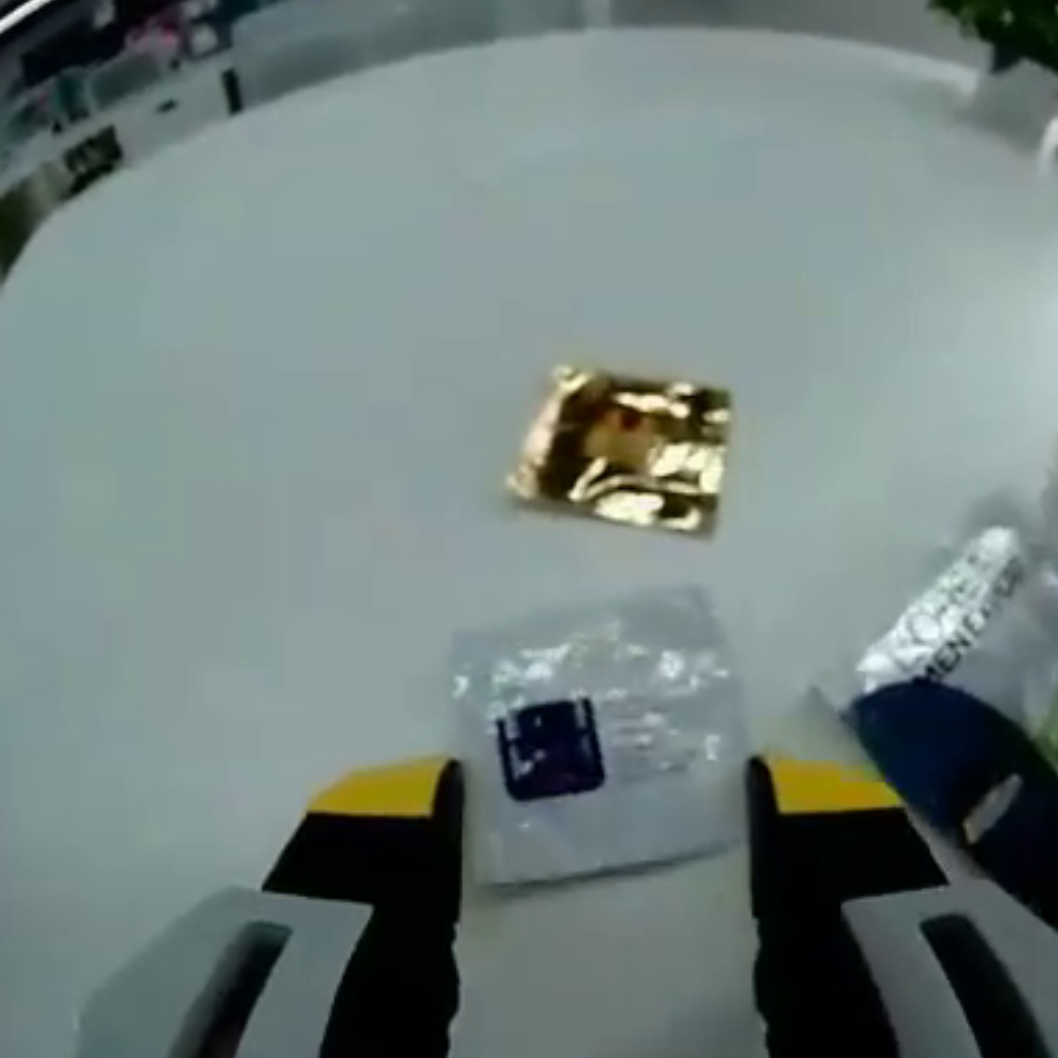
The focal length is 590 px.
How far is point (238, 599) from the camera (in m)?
0.158
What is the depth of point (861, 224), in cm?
29.5
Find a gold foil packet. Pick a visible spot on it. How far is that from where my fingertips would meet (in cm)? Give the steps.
Where the fingertips would meet: pixel (576, 738), depth ~ 12.4 cm
Gold foil packet: pixel (619, 449), depth ~ 19.0 cm
Ahead = object depth - fingertip depth = 19.0 - 12.4 = 6.6 cm
Right of the fingertips ~ 1.3 cm
Down from the fingertips ~ -7.0 cm
Distance = sqrt(ahead**2 + right**2 + down**2) = sqrt(6.6**2 + 1.3**2 + (-7.0)**2) = 9.7 cm
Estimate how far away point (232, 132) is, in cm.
50.0
